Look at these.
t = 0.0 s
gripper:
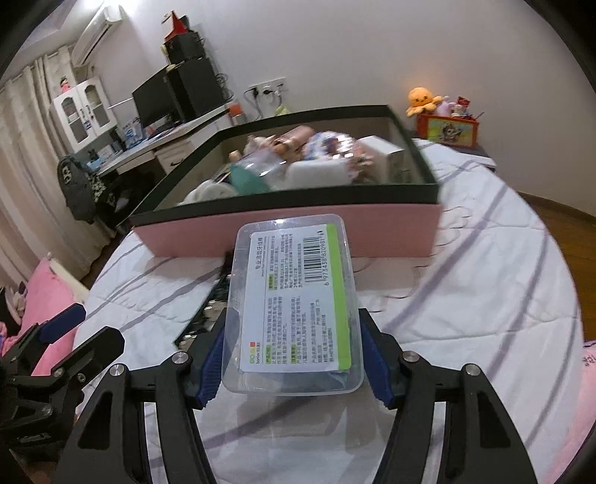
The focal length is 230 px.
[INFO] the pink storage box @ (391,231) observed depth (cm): 14
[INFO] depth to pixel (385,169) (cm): 19
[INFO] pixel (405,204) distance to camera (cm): 12
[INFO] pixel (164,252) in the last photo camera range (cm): 22
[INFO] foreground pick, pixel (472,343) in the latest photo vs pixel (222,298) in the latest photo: pixel (472,343) in the latest photo
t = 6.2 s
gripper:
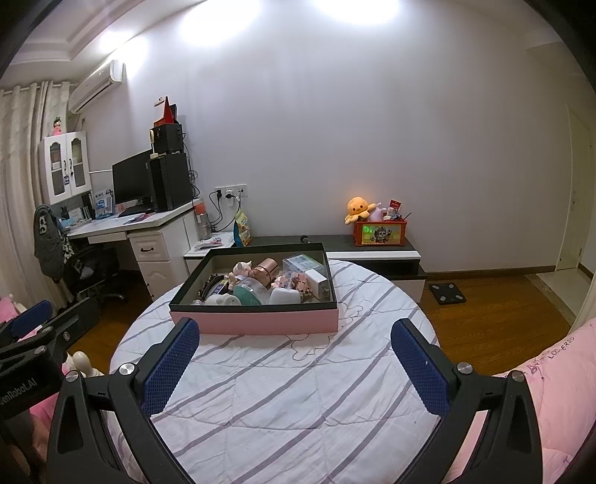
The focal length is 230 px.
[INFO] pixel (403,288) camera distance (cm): 129
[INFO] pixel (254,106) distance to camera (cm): 131
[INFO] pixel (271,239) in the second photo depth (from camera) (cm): 162
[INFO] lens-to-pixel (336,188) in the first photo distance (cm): 13
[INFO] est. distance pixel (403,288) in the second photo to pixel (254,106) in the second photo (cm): 154
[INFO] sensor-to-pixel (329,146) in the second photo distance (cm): 138
